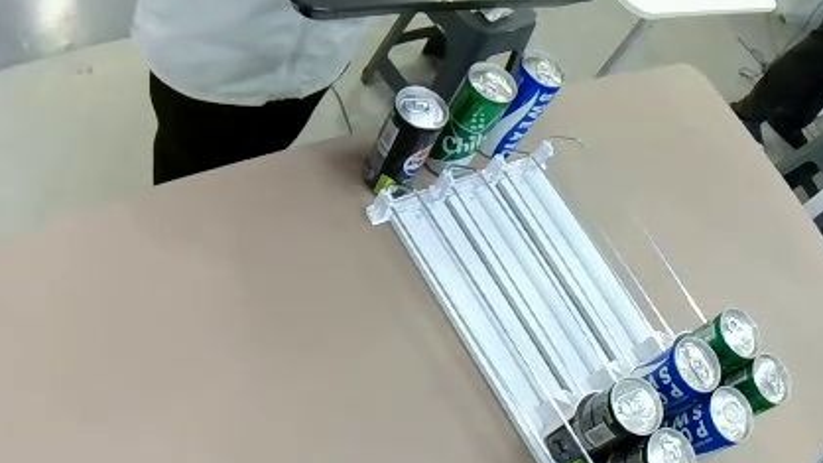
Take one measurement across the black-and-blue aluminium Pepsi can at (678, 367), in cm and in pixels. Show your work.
True size ≈ 5.2 cm
Edge pixels: (666, 351), (701, 399)
Size in pixels = sqrt((701 - 666)^2 + (399 - 351)^2) = 59 px
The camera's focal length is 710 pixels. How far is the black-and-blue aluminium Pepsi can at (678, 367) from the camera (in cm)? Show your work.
Depth = focal length * true size / size in pixels = 710 * 5.2 / 59 = 62.6 cm
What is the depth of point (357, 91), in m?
1.97
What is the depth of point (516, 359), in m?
0.69
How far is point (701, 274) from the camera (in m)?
0.87
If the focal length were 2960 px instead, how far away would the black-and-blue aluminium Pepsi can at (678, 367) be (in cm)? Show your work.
Depth = focal length * true size / size in pixels = 2960 * 5.2 / 59 = 260.9 cm
